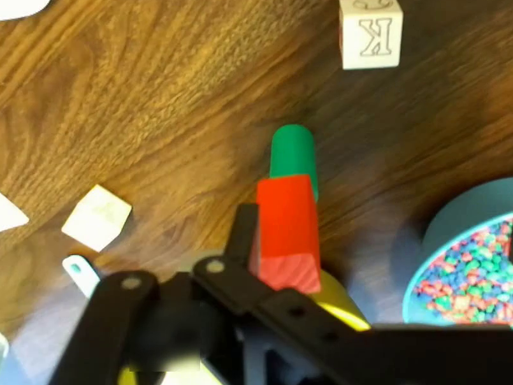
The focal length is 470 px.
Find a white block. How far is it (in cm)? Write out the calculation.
Position in the image: (373, 41)
Endpoints: (340, 33), (402, 31)
Size in the image = sqrt((402 - 340)**2 + (33 - 31)**2) = 62 px
True size ~ 3.2 cm
Depth = focal length * true size / size in the image = 470 * 3.2 / 62 = 24.3 cm
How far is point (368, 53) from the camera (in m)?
0.25
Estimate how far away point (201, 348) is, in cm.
11.6
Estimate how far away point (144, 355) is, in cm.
9.0
